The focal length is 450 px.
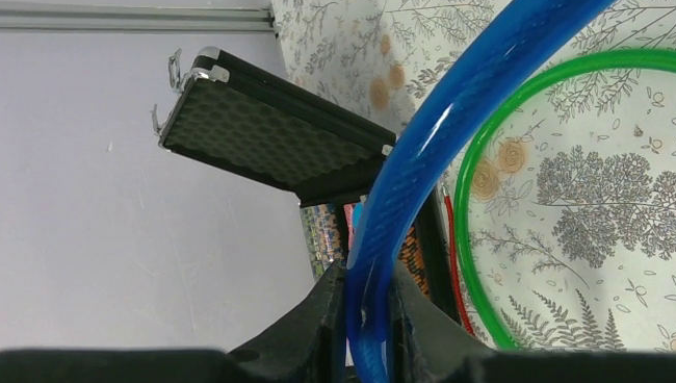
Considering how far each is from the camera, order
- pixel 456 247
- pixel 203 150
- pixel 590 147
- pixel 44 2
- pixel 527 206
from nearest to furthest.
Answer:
pixel 590 147
pixel 527 206
pixel 456 247
pixel 203 150
pixel 44 2

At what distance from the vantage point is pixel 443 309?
0.45 meters

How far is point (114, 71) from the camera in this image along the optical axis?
729 millimetres

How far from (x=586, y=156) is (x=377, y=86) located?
27.5 centimetres

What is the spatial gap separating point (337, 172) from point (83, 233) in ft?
1.30

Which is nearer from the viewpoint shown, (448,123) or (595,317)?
(448,123)

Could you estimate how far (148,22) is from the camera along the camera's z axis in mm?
745

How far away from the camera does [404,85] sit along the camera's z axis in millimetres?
488

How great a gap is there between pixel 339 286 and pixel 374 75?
0.45 m

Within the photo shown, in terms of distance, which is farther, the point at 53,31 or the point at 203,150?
the point at 53,31

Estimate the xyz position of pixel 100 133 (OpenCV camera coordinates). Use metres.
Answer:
(-0.357, -0.086, 0.707)

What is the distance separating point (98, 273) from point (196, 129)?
30.3 centimetres

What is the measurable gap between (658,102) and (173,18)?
0.71m

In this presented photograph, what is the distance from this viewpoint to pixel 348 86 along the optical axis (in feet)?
1.93

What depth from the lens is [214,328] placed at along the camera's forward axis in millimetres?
735

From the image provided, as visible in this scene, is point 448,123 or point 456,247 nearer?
point 448,123

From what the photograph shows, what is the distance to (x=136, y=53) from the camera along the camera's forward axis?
745mm

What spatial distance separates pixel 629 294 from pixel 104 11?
0.77m

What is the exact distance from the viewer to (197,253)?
74.0cm

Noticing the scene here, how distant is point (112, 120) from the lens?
717mm

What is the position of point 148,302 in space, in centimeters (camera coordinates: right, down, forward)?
(-29.0, 17.0, 69.9)

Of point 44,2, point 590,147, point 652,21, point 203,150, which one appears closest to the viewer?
point 652,21

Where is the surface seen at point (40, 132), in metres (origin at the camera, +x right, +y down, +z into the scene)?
(-0.424, -0.083, 0.674)
